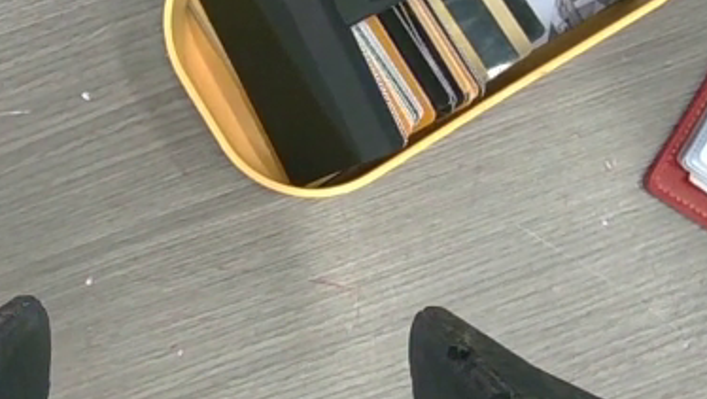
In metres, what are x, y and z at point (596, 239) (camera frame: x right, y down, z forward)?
(0.094, 0.016, 0.336)

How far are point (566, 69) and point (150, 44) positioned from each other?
6.43 inches

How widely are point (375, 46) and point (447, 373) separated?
17.5 centimetres

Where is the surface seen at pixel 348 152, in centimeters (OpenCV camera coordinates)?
(-0.3, -1.6, 28.1)

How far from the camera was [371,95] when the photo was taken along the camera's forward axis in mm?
271

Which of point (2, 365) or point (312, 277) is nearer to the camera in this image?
point (2, 365)

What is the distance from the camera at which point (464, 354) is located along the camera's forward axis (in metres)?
0.11

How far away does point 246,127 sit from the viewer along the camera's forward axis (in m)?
0.29

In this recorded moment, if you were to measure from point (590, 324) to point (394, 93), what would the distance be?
0.434 ft

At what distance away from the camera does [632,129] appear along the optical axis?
338mm

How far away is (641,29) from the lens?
1.110 ft

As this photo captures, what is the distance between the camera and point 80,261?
311mm

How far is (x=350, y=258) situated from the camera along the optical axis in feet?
1.06

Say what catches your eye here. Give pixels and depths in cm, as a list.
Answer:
- oval tan dish [199, 87]: 28.9 cm
- credit cards [407, 76]: 27.5 cm

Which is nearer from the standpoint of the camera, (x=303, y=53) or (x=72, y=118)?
(x=303, y=53)

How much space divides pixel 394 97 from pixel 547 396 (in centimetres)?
18.3

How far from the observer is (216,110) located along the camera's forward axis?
0.943ft

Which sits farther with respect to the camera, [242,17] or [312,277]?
[312,277]
